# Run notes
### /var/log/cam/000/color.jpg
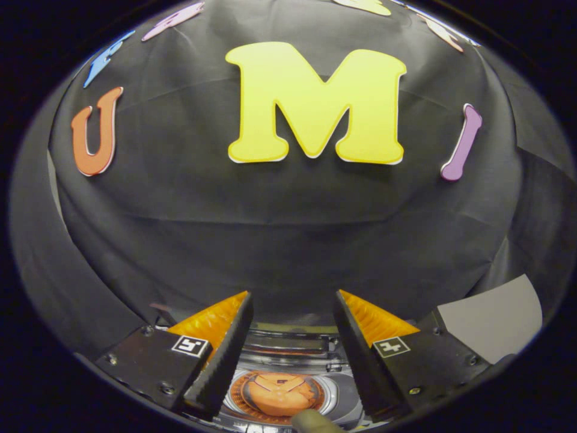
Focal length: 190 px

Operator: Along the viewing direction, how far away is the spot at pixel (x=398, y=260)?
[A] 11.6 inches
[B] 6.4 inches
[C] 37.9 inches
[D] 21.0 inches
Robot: [D]
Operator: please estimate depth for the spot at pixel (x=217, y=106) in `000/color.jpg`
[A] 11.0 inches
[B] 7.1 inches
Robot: [A]
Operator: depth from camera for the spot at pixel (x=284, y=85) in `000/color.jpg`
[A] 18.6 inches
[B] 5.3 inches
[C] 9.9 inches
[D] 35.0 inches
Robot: [C]
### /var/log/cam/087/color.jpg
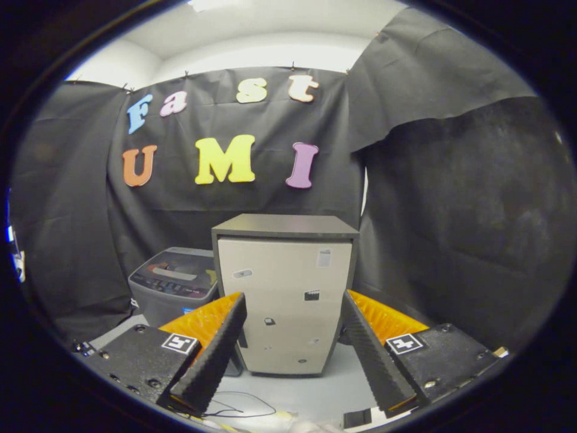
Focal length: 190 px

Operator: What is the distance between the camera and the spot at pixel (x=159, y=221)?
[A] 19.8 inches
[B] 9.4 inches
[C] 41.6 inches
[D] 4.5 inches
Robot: [C]
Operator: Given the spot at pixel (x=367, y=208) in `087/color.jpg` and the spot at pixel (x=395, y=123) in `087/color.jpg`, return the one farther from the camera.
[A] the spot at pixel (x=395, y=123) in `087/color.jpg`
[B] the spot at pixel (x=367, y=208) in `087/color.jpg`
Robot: [B]
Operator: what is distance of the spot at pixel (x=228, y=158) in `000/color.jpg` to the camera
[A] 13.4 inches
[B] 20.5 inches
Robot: [A]
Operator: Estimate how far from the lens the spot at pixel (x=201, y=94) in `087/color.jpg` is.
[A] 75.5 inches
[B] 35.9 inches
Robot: [B]
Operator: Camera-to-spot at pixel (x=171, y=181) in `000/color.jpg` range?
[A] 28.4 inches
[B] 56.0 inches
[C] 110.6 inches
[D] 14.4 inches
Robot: [D]
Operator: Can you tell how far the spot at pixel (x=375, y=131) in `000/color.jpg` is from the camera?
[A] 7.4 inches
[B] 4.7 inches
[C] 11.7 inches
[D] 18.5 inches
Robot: [C]
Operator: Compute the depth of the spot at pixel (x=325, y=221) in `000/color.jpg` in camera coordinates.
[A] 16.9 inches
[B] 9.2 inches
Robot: [A]
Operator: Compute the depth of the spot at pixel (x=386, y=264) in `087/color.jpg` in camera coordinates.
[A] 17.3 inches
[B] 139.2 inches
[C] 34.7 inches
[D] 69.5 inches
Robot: [C]
